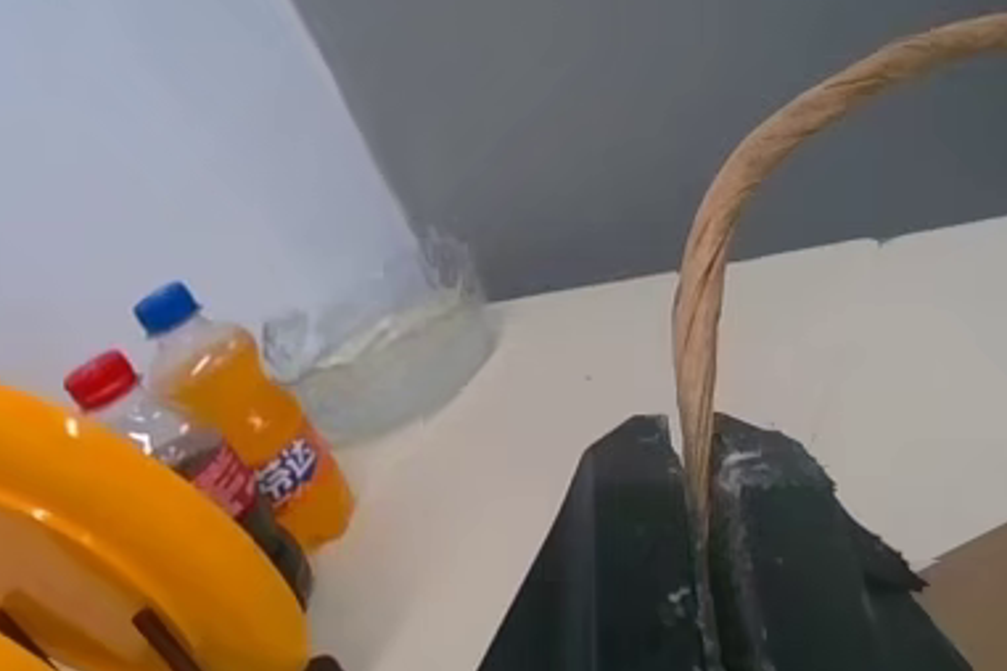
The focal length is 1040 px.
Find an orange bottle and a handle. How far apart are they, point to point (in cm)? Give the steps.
Orange bottle: at (207, 368), depth ≈ 50.0 cm
Handle: at (701, 381), depth ≈ 9.1 cm
Offset in the image plane ≈ 19.6 cm
Depth offset = 50.0 - 9.1 = 40.9 cm
Straight-line distance = √(offset in the image plane² + depth offset²) = √(19.6² + 40.9²) = 45.4 cm
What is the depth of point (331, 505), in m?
0.548
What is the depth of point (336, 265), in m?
0.780
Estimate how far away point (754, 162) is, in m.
0.094
